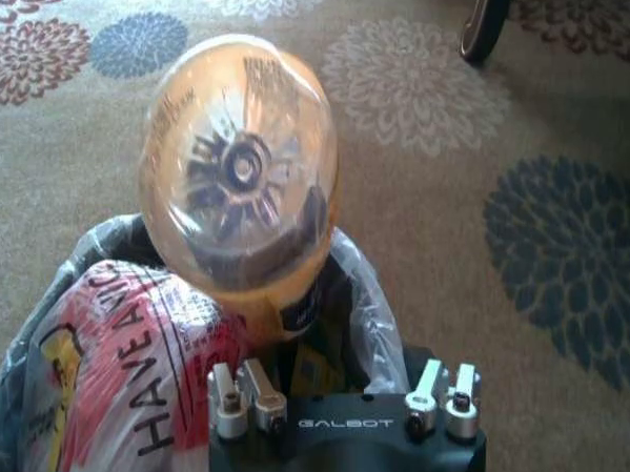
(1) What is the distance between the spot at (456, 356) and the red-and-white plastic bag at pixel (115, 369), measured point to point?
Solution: 17.8 in
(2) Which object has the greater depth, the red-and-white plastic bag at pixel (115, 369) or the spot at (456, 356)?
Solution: the spot at (456, 356)
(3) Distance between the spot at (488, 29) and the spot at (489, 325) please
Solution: 21.8 in
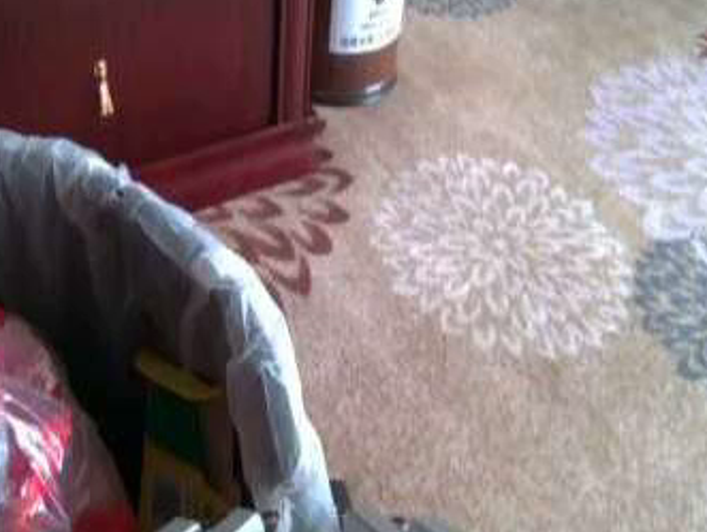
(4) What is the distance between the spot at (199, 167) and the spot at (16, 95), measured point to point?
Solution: 9.8 in
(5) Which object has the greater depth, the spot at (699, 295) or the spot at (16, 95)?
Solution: the spot at (699, 295)
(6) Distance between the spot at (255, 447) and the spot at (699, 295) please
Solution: 34.8 in
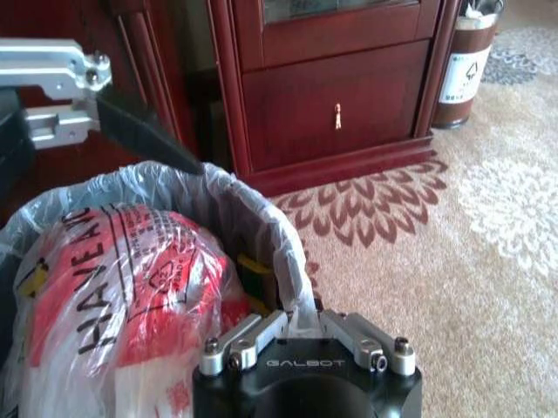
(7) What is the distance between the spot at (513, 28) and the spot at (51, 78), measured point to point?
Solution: 72.9 in
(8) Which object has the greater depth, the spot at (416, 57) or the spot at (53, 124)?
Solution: the spot at (416, 57)
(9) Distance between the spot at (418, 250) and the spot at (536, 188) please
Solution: 15.4 in
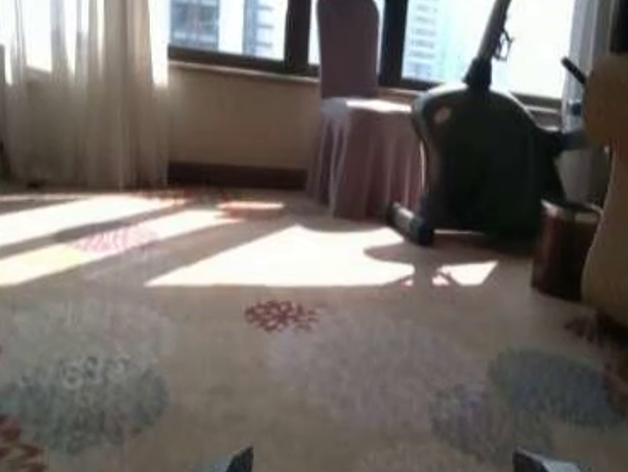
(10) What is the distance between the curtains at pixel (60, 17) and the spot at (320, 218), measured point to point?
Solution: 54.7 in
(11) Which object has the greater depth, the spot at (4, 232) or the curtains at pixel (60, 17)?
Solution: the curtains at pixel (60, 17)
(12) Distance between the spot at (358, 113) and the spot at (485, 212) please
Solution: 28.6 in
